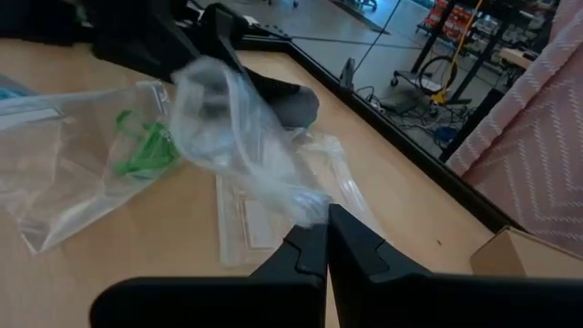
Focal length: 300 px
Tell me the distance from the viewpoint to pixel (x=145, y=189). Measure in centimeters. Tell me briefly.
Its depth is about 24.0 centimetres.

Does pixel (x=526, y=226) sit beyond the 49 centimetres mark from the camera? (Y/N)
Y.

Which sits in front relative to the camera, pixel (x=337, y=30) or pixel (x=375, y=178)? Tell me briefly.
Pixel (x=375, y=178) is the nearer one.

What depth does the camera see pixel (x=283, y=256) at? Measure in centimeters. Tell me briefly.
Its depth is about 6.6 centimetres.

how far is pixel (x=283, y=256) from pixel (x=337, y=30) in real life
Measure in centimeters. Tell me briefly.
Around 402.6 centimetres.

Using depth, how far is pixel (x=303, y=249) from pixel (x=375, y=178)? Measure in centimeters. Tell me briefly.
~29.9 centimetres

